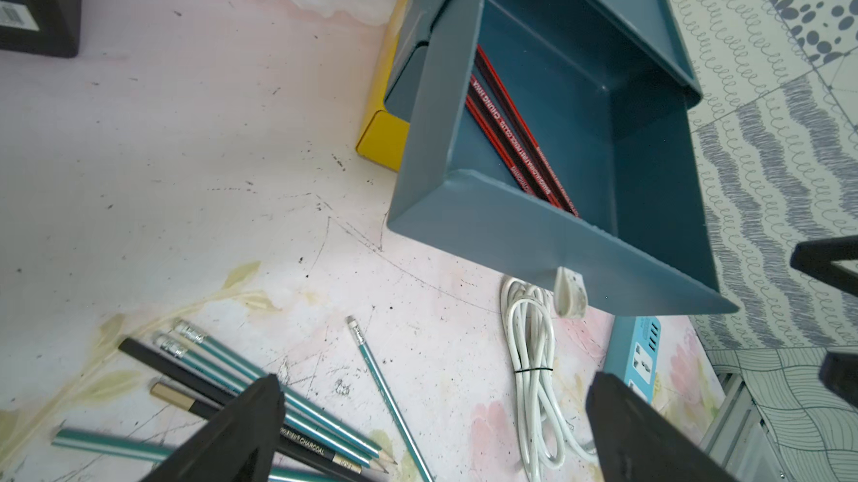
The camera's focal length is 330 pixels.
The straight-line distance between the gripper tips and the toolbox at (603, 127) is 10.5 in.
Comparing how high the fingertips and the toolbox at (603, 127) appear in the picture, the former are lower.
